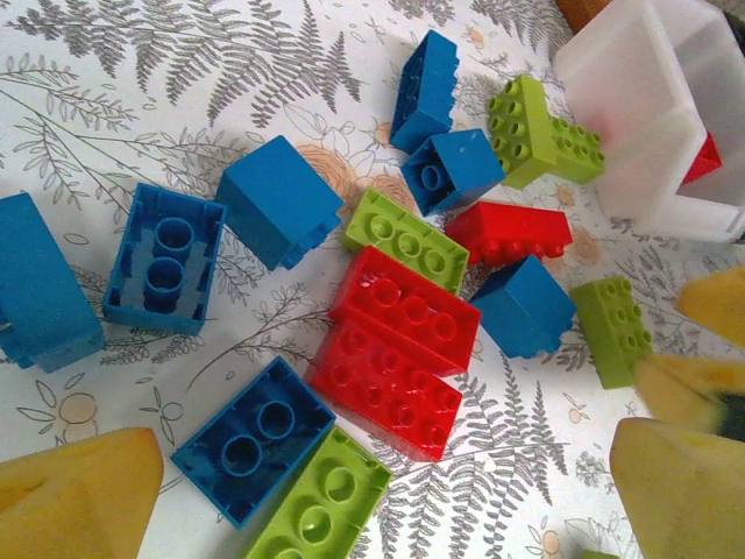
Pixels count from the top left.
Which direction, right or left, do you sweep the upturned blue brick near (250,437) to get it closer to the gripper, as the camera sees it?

right

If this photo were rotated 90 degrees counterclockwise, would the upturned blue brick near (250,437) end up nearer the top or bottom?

bottom

